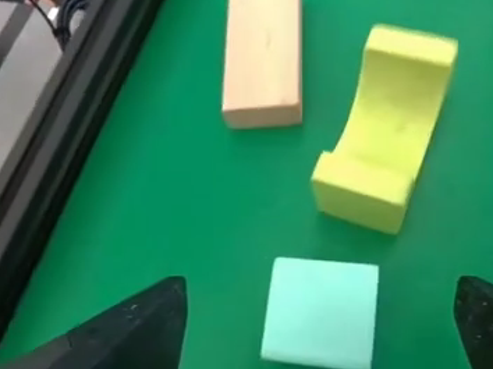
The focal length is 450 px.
From the fingertips, how far forward (along the gripper axis) is the tan bar?

9.0 cm

The gripper must shift which way to line up with the tan bar, left or right?

left

What's the approach distance from the fingertips to the yellow arch-shaped block?

5.7 cm

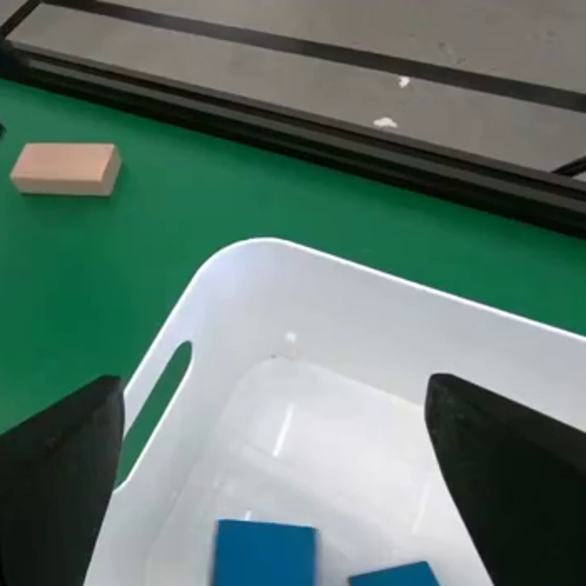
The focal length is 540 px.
From the fingertips, how far forward (along the gripper axis) is the white bin at <236, 293>?

9.2 cm

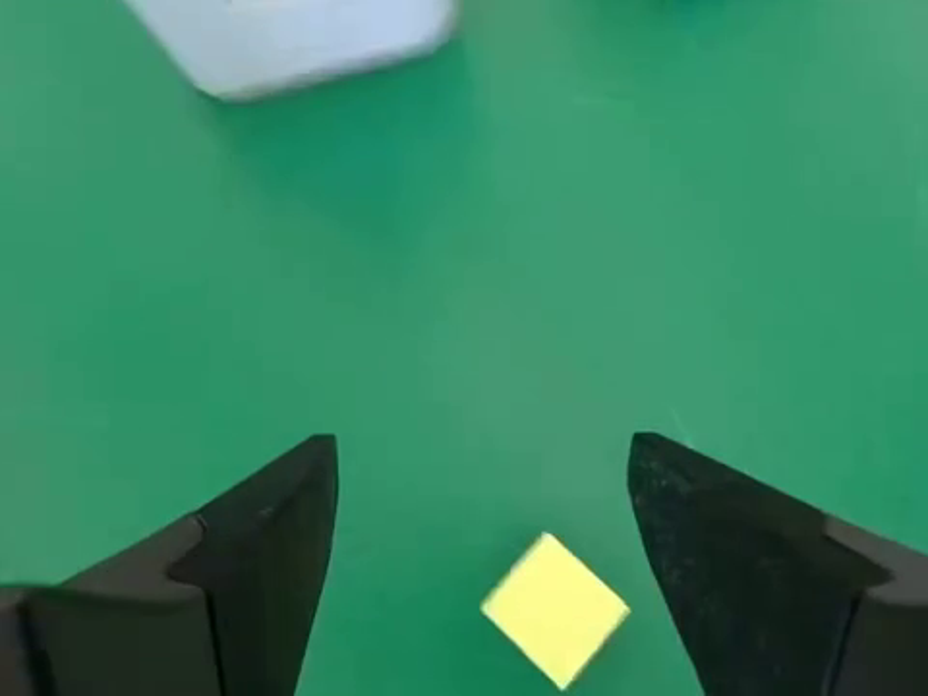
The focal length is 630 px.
From the fingertips, how far forward (along the gripper axis) is the small yellow-green block?

4.1 cm

